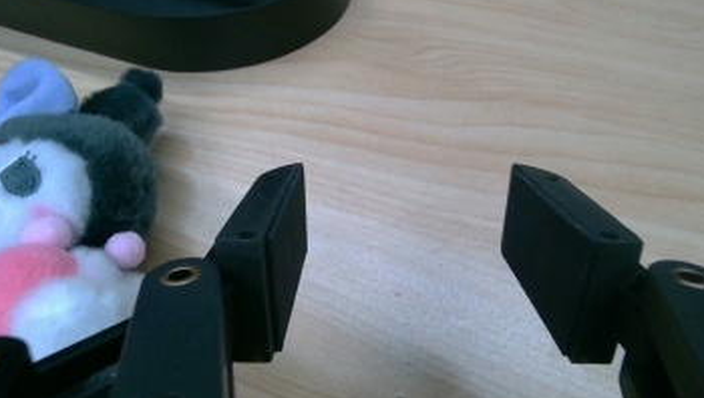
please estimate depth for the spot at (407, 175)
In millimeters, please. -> The spot at (407, 175) sits about 173 mm away.
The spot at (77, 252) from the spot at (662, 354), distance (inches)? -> Looks like 4.8 in.
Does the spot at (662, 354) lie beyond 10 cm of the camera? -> no
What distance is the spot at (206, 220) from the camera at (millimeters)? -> 163 mm, roughly.
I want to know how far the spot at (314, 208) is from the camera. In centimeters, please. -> It's roughly 16.5 cm from the lens.
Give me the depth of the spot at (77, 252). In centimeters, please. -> Depth: 11.0 cm.
